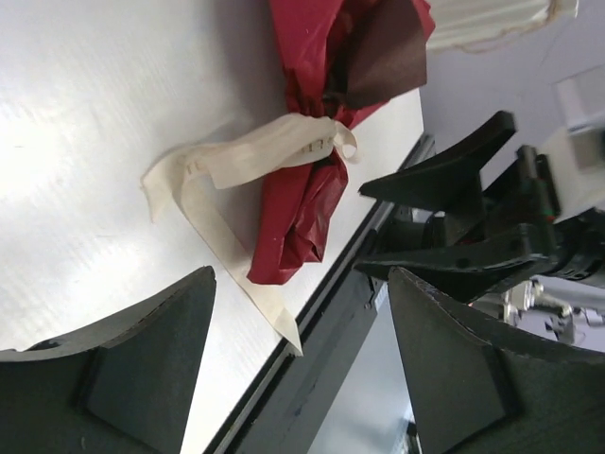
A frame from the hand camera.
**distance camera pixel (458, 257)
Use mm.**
239 millimetres, roughly.

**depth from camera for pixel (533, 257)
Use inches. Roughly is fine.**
Somewhere near 8 inches.

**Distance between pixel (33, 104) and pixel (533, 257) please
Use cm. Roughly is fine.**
I'd say 29 centimetres.

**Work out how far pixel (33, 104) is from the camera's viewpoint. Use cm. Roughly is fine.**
Somewhere near 20 centimetres.

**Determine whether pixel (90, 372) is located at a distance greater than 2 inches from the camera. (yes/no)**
Yes

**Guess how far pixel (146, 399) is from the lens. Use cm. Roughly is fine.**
It's roughly 9 centimetres from the lens.

